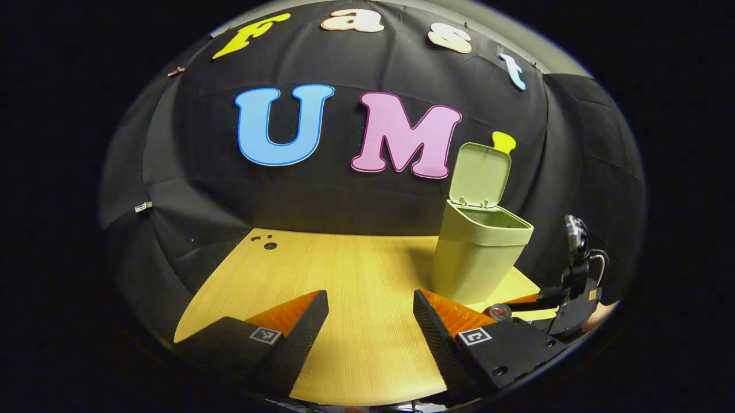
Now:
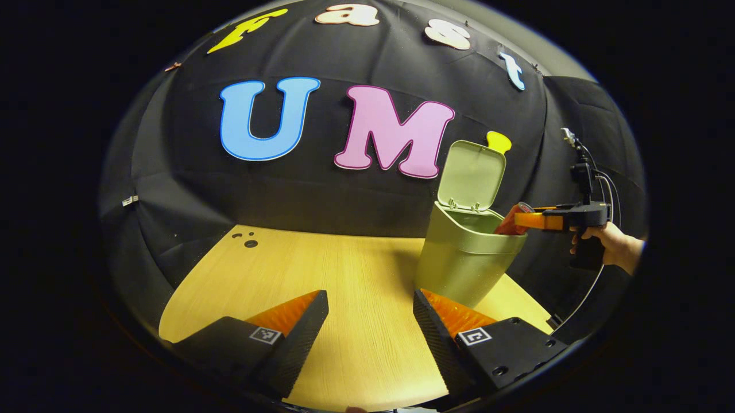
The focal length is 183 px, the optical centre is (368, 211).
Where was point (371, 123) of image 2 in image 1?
[384, 128]
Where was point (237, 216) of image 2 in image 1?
[255, 220]
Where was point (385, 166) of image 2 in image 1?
[398, 168]
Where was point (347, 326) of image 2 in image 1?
[369, 319]
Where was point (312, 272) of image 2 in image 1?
[331, 271]
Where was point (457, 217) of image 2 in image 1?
[468, 214]
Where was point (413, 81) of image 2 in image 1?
[421, 86]
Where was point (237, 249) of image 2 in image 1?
[257, 251]
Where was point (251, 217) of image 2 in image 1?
[270, 220]
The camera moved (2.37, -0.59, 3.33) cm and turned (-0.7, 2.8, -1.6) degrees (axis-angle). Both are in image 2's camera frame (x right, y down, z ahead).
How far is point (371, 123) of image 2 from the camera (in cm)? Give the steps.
Same point in image 1: (384, 128)
Lens distortion: too large to triangulate
Depth: about 47.0 cm
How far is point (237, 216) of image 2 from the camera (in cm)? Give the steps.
Same point in image 1: (255, 220)
Lens distortion: too large to triangulate
Depth: about 60.7 cm
